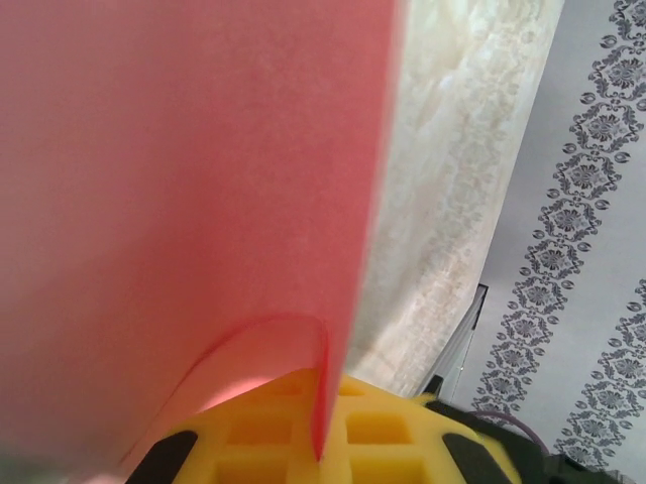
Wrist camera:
Find the distance between the point at (151, 308) and the camera. Answer in centimeters.
7.9 cm.
Compute the depth of the point at (135, 420) in camera coordinates. Answer in centimeters.
8.6 cm.
Estimate how far from the lens the point at (138, 155) is. Answer in centimeters.
6.6 cm.
Which is nearer in depth, the point at (500, 76) or the point at (585, 431)?
The point at (500, 76).
Tell me the distance between the camera and the point at (253, 210). Answer in centimeters.
9.6 cm.
If I drew a straight line from the point at (253, 210) to the point at (138, 155), how long would it be? Answer in centimeters.
3.4 cm.
The point at (151, 378) closer than 20 cm to the lens? Write 1 for yes and 0 for no.
1
